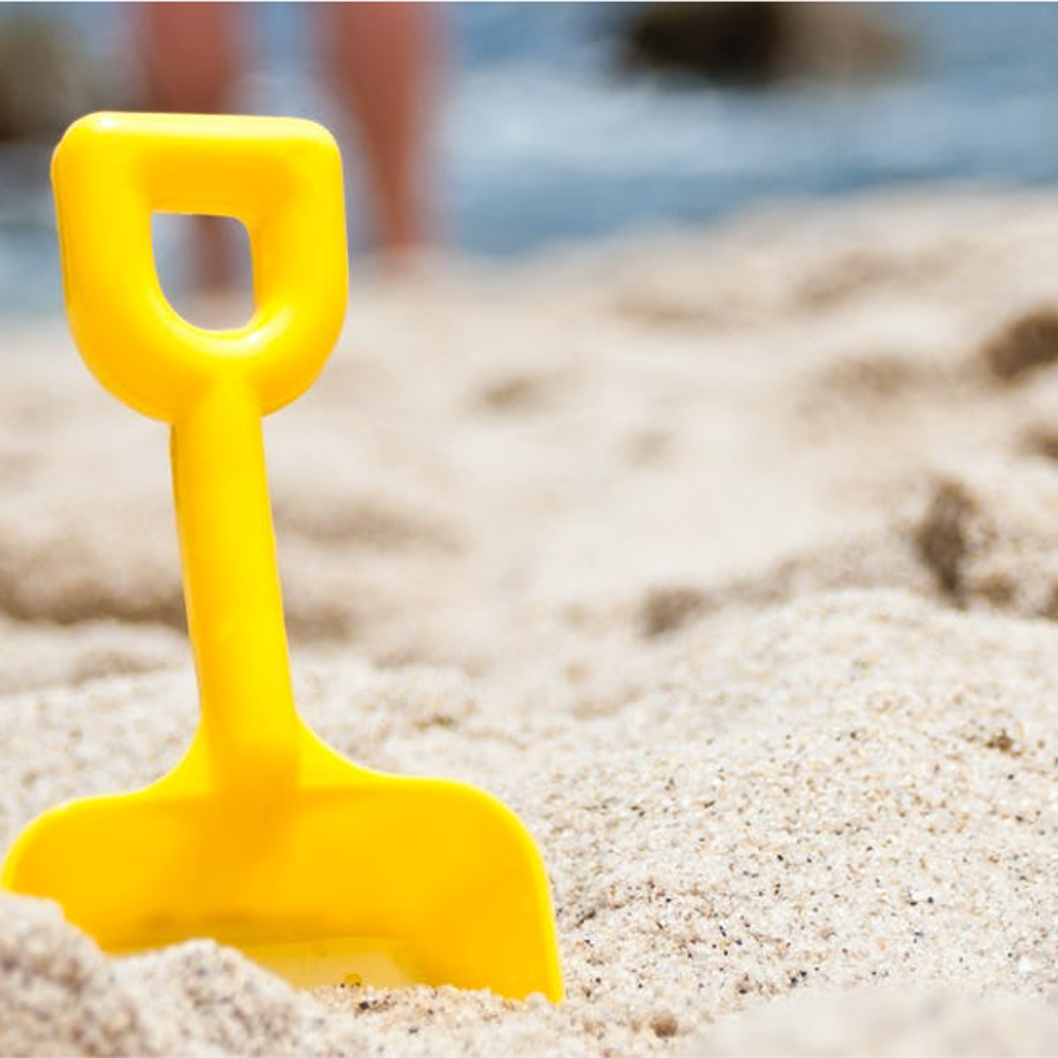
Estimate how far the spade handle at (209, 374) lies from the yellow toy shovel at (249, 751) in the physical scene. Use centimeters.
about 8.3 centimeters
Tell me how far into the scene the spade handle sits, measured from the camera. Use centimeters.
about 55.6 centimeters
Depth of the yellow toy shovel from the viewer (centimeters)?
about 54.6 centimeters
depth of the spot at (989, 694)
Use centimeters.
about 61.9 centimeters
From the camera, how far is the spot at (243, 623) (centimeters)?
about 54.8 centimeters
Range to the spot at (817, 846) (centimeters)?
about 56.2 centimeters
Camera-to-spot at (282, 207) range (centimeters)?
about 57.4 centimeters
